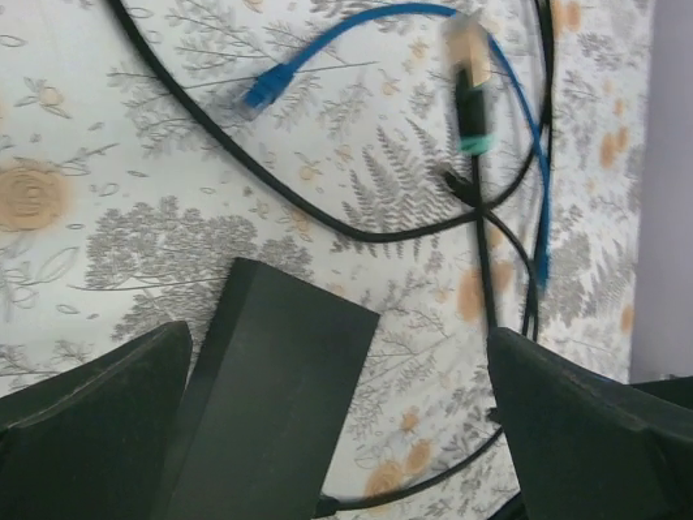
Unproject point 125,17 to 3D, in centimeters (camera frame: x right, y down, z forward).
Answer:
(-9.7, -10.7, 22.5)

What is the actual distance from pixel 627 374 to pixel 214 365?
0.652 meters

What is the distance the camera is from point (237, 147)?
265 mm

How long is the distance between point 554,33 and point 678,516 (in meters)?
0.487

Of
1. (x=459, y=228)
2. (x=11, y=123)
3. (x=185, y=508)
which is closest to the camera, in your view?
(x=11, y=123)

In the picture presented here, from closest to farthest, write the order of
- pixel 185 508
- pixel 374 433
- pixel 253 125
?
pixel 185 508 < pixel 253 125 < pixel 374 433

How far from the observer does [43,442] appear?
0.077 m

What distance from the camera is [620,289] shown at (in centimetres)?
65.5

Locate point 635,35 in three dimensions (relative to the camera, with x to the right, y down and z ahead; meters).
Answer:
(0.333, -0.258, 0.593)

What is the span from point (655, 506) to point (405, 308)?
30.9 centimetres

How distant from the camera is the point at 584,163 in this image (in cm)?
54.4

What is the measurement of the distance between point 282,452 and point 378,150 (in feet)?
0.650

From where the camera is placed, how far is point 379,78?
33.5 cm

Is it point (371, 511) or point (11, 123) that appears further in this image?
point (371, 511)

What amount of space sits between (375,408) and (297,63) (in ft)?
0.778

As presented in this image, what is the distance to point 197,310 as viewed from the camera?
267 mm

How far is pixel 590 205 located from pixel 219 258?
1.481ft

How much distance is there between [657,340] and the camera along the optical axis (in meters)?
0.715

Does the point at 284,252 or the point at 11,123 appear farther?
the point at 284,252

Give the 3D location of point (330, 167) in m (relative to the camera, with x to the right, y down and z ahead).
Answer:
(-0.010, -0.057, 0.316)

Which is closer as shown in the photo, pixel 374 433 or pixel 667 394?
pixel 667 394

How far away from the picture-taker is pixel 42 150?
0.213 m

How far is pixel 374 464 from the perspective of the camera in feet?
1.228
